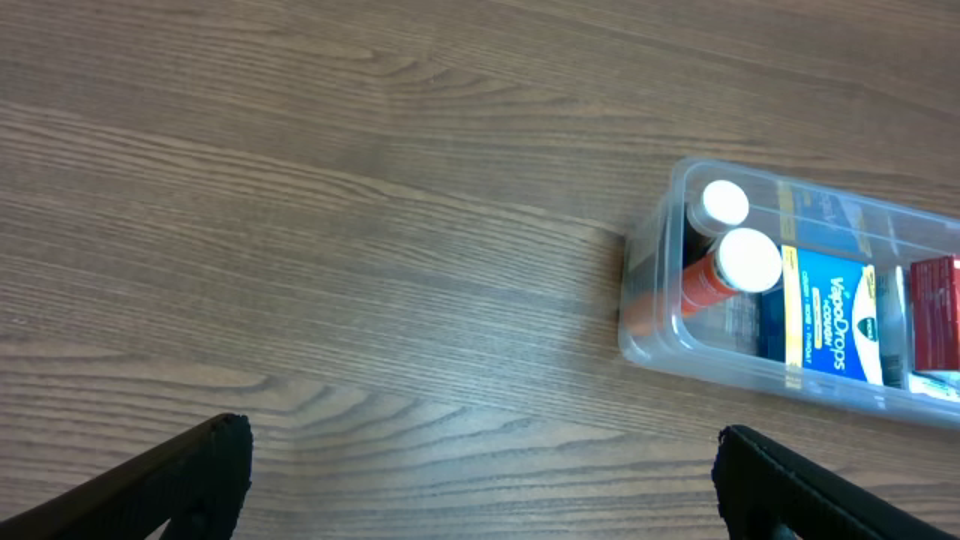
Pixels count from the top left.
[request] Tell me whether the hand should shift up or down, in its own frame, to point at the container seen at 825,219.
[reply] down
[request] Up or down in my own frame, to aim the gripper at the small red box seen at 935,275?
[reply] down
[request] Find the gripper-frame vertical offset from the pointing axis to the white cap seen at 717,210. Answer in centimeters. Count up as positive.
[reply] -2.2
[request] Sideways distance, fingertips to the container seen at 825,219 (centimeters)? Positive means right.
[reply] 24.6
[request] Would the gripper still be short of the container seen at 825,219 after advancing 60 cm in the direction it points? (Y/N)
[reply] N
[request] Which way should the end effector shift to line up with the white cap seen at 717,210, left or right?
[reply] right
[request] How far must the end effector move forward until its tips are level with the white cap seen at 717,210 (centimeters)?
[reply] 20.3
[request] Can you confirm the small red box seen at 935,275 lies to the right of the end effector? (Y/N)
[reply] Y
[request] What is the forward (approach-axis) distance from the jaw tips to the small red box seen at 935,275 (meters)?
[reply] 0.248
